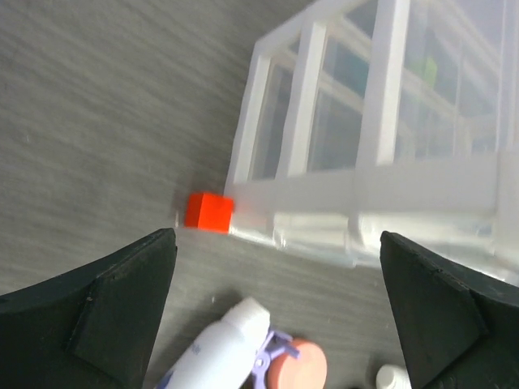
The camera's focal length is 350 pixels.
Aligning the TCP with the white bottle at (215, 365) requires a shift to the left.
The estimated depth of the white bottle at (215, 365) from the camera is 8.7 inches.
